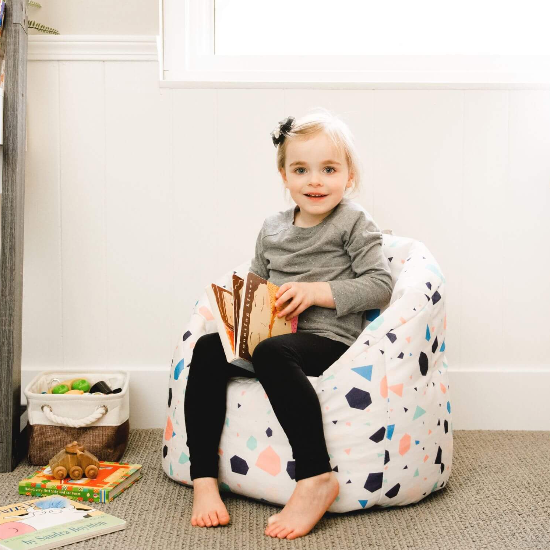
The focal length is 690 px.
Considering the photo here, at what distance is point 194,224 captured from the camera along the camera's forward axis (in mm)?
1845

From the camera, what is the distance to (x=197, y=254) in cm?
186

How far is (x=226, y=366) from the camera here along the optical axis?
1.38m

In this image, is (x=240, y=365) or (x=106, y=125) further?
(x=106, y=125)

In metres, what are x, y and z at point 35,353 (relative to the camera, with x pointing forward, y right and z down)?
(1.88, -0.64, 0.21)

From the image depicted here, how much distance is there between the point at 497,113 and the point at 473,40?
263 mm

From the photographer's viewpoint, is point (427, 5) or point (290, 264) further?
point (427, 5)

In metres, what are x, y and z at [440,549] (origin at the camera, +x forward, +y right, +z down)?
(1.17, 0.28, 0.46)

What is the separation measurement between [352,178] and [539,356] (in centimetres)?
76

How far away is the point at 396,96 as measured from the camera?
1791 millimetres

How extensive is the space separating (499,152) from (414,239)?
344 millimetres

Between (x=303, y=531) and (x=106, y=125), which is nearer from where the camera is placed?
(x=303, y=531)

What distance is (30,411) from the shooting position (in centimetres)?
158

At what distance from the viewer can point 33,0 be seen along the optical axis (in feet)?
5.88

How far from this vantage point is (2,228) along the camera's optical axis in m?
1.55

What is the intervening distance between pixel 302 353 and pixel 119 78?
92 cm

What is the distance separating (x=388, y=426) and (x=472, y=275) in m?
0.70

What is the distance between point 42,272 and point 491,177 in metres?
1.22

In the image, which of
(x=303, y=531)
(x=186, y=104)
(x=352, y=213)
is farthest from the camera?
(x=186, y=104)

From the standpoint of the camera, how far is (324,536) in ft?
3.99

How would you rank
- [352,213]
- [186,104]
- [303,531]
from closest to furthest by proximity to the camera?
[303,531] < [352,213] < [186,104]

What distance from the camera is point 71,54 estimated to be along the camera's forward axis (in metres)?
1.78

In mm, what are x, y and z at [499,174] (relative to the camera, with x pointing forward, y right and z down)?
(1812, 592, -265)
